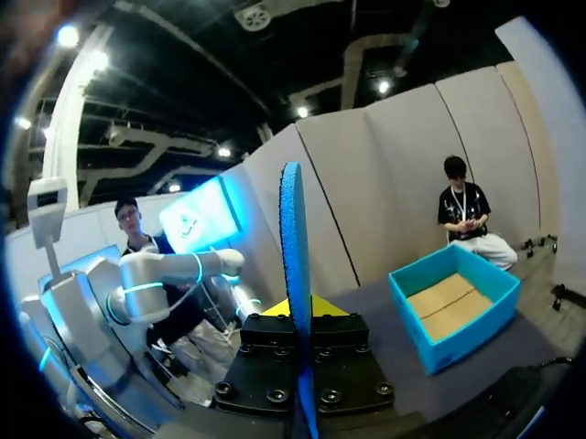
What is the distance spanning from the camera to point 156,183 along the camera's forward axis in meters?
4.42

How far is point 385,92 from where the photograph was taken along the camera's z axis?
4.11m

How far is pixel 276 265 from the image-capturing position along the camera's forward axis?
213.2 centimetres

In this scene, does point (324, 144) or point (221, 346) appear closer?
point (221, 346)

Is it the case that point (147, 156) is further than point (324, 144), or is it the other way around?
point (147, 156)

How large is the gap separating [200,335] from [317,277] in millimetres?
1237

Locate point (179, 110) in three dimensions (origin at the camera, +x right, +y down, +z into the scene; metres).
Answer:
(-2.746, -2.490, 2.954)

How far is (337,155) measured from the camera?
1558 millimetres

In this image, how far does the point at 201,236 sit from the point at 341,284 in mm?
1585

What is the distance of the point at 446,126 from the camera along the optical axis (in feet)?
4.11

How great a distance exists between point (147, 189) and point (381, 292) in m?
6.39

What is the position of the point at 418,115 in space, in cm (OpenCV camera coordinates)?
(104.5, -101.1, 134.7)

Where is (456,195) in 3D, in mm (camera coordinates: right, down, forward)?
(1263, -249, 1242)

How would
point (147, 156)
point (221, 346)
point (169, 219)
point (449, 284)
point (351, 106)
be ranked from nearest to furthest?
point (449, 284), point (221, 346), point (169, 219), point (147, 156), point (351, 106)

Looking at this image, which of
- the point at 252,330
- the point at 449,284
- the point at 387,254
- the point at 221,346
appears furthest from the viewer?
the point at 387,254

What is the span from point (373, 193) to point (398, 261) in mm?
718

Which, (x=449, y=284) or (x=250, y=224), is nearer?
(x=449, y=284)

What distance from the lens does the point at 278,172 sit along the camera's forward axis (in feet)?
5.70

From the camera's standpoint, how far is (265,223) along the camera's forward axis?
2.07 meters

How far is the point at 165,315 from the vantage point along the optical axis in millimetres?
354

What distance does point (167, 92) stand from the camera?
2297 mm

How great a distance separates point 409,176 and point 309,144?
3.145 ft

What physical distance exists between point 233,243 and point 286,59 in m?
3.89
